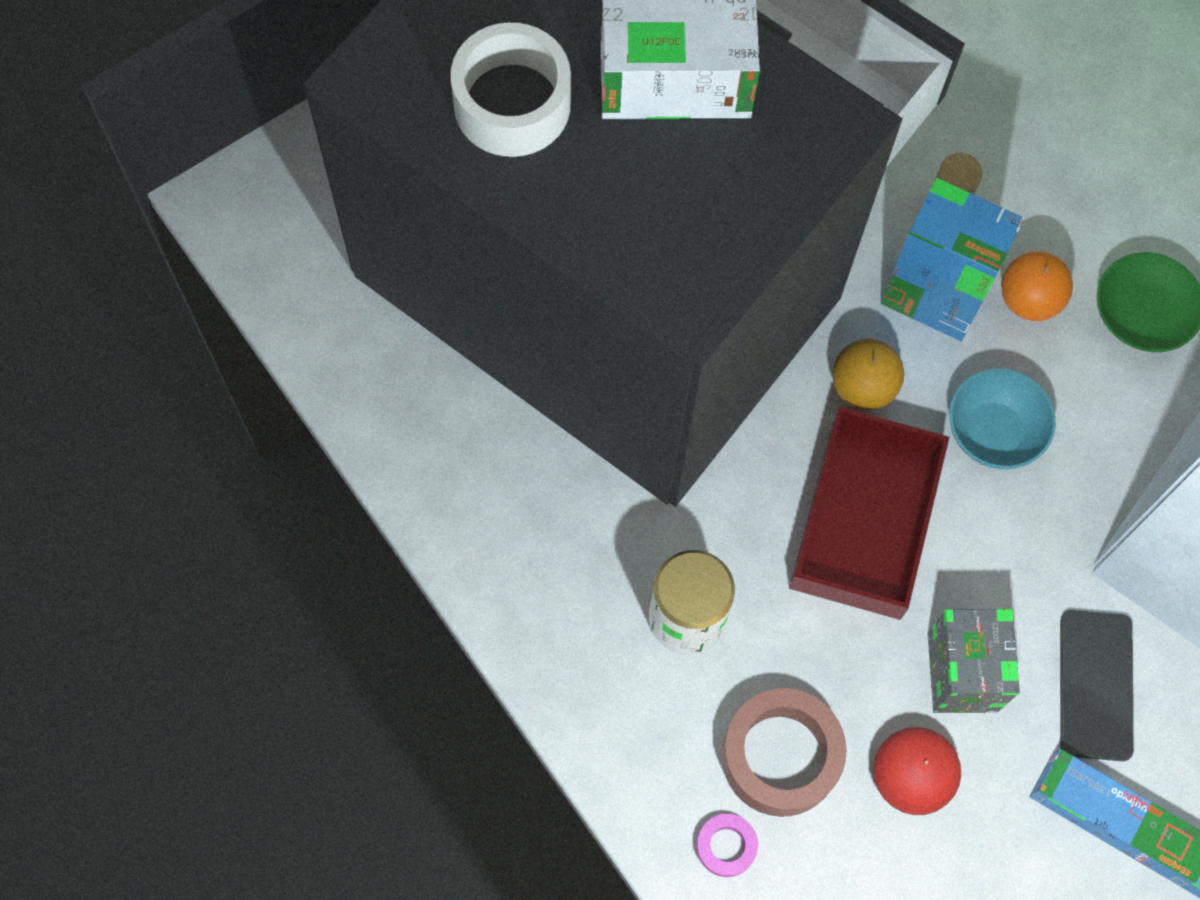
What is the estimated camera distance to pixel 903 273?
183.5 centimetres

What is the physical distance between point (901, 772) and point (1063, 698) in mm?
196

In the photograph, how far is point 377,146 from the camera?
5.118ft

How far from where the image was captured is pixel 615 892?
8.274 feet

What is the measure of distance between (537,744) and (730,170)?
0.574 m

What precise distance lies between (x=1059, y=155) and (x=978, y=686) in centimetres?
61.0

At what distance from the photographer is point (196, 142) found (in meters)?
1.919

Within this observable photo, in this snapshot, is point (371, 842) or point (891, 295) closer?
point (891, 295)

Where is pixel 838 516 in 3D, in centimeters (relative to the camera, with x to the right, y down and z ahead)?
(23.3, 6.5, 183.9)

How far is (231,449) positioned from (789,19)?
1193mm

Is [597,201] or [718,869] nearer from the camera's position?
[597,201]

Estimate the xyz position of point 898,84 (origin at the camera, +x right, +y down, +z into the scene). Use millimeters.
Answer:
(292, -357, 1839)

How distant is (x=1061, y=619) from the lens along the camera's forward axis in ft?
5.924

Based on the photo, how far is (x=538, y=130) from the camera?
151.9cm

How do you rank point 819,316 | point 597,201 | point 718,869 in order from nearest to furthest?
point 597,201, point 718,869, point 819,316

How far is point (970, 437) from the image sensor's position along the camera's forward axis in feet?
6.126

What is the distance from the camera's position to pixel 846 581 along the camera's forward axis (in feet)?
5.964
